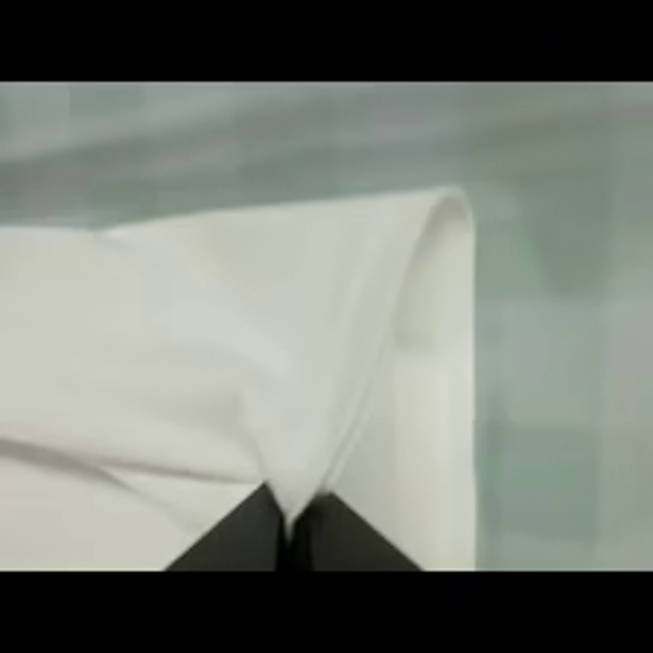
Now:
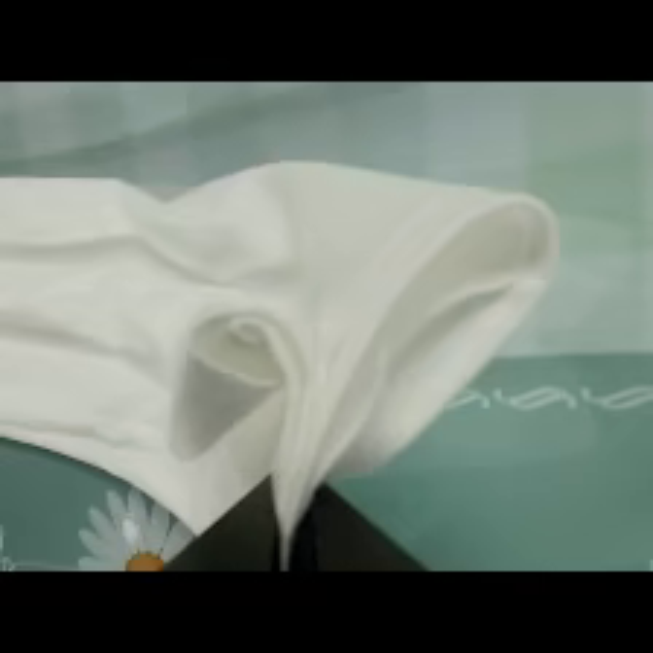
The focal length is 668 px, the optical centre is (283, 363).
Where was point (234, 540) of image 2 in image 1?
on the gripper
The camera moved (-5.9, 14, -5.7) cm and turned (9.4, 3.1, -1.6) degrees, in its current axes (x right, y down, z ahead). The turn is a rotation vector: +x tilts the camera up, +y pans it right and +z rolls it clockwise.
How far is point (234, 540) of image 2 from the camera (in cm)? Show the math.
Match in image 1: it moves with the camera, so can't triangulate
Depth by eye ≈ 14.4 cm
